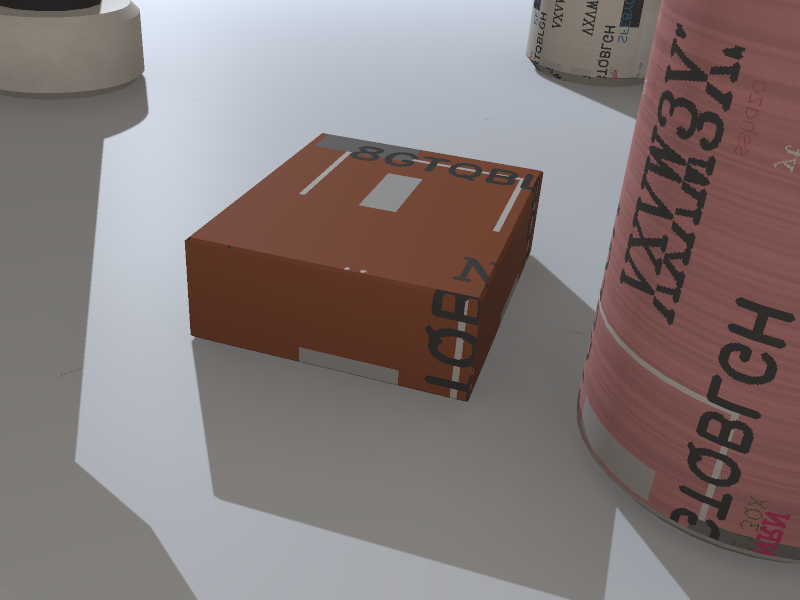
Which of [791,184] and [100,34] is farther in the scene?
[100,34]

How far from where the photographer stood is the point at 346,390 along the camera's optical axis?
0.668 feet

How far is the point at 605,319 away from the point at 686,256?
0.031 meters

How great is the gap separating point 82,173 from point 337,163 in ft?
0.358

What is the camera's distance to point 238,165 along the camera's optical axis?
32.3 centimetres

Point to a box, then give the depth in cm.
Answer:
(368, 262), 20.0 cm

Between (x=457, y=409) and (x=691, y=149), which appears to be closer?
(x=691, y=149)

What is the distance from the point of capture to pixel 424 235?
0.215m

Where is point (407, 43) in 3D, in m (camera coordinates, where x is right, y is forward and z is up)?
(0.004, 0.512, 0.154)

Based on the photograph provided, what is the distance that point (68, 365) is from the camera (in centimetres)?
20.5

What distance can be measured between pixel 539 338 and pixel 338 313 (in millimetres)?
60

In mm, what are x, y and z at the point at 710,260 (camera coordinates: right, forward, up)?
(52, 143, 7)

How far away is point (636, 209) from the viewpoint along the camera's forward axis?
15.8cm

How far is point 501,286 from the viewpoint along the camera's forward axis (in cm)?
21.8

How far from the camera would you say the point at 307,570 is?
0.155 metres

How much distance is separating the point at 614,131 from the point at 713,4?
26.5 cm

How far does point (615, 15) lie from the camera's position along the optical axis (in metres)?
0.433

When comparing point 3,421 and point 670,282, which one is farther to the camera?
point 3,421
